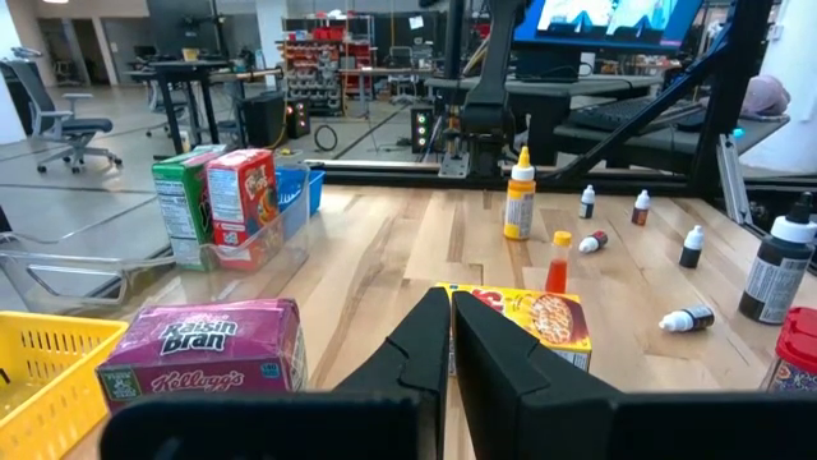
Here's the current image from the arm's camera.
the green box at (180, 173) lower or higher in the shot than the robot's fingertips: higher
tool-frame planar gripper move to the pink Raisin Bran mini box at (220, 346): 0.093 meters to the left, 0.051 meters down
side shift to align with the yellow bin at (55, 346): 0.296 meters to the left
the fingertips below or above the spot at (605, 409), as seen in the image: above
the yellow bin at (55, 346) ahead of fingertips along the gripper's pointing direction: 0.179 meters
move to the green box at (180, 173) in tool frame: 0.256 meters to the left, 0.032 meters down, 0.331 meters forward
